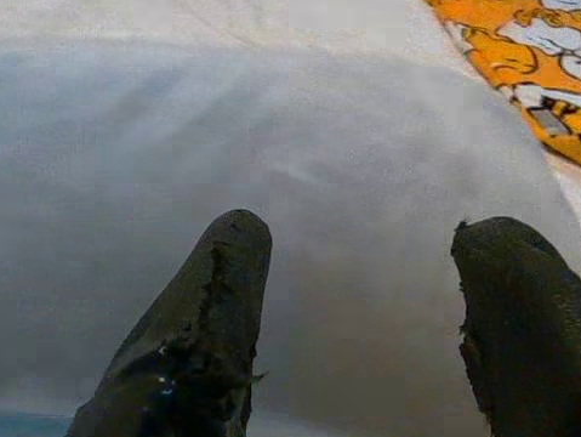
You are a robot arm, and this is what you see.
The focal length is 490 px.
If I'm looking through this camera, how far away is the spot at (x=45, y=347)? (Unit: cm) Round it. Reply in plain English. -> The z-distance from the camera to the spot at (x=45, y=347) is 17 centimetres.
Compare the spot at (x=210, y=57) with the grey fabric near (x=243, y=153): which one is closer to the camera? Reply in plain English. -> Comparing the spot at (x=210, y=57) and the grey fabric near (x=243, y=153), the smaller distance from the camera belongs to the grey fabric near (x=243, y=153).
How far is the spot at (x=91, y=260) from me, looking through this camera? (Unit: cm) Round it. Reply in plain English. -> From the lens, the spot at (x=91, y=260) is about 17 centimetres away.
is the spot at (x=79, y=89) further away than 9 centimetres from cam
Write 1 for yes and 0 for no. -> 1
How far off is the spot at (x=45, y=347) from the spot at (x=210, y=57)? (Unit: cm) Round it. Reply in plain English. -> The straight-line distance between the spot at (x=210, y=57) and the spot at (x=45, y=347) is 13 centimetres.
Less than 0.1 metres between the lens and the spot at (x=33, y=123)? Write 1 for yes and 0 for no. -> 0
